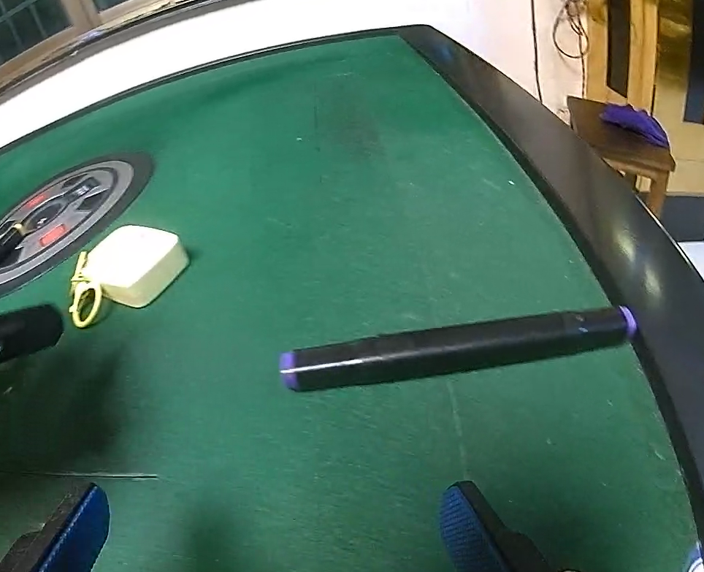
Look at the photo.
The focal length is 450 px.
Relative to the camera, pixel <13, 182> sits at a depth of 47.4cm.
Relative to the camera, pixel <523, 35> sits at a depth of 123.6cm.
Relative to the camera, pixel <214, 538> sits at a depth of 12.8cm.
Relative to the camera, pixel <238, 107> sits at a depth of 44.6cm.
